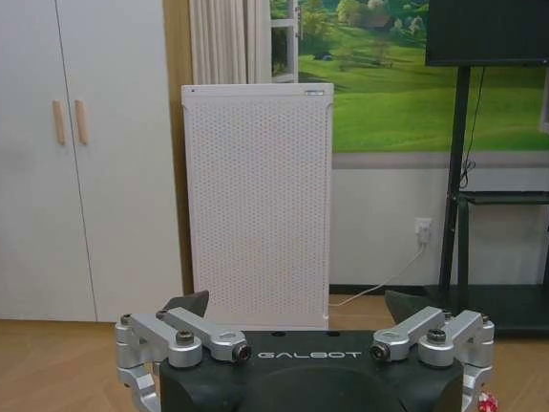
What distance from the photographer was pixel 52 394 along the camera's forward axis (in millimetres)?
1297

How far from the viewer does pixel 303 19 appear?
1.774 m

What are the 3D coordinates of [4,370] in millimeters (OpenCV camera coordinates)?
(-1039, 632, 1430)

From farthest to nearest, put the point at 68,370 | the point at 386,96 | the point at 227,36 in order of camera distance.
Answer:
the point at 386,96 > the point at 227,36 > the point at 68,370

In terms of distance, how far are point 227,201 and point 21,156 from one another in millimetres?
857

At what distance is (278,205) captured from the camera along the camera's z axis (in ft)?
4.722

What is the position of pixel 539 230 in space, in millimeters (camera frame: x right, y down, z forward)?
(1354, 127, 1878)

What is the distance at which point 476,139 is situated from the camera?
5.954ft

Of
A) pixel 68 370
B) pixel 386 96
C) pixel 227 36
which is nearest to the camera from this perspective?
pixel 68 370

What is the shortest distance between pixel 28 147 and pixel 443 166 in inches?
73.27

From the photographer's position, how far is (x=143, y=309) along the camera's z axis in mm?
1607

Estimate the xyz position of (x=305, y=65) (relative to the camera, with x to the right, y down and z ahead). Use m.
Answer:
(0.148, -0.678, 1.815)

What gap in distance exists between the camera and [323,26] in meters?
1.773

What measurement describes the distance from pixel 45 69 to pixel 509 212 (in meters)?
2.180

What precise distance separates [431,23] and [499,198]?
797mm

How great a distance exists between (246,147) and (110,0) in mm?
721

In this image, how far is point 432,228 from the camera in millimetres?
1926

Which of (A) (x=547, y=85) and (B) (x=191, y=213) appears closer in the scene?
(B) (x=191, y=213)

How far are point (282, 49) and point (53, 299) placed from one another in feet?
5.067

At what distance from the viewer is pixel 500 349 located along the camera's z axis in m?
1.510

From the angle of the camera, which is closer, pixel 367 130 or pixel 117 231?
pixel 117 231

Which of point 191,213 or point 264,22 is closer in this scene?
point 191,213

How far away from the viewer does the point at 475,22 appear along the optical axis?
1.482 meters
